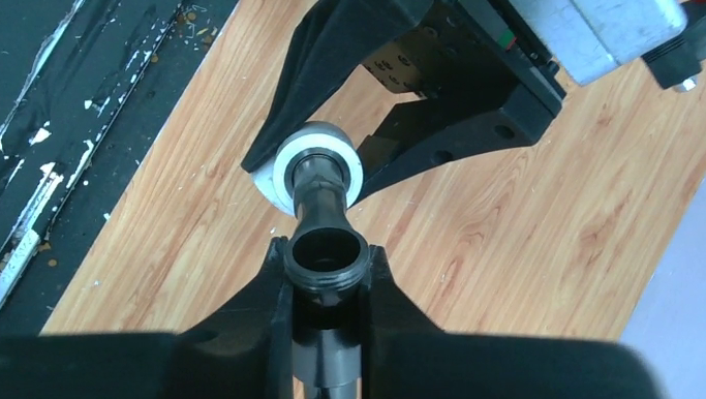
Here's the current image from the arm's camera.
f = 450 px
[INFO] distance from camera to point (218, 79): 408 mm.
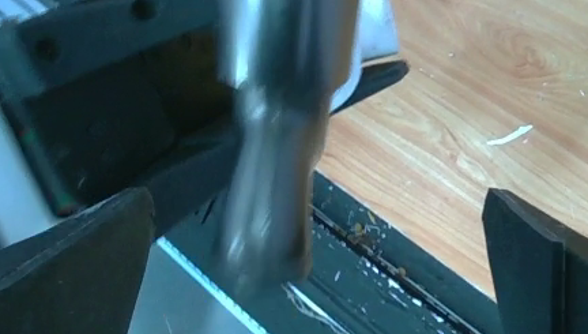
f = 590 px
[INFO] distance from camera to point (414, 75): 439 mm.
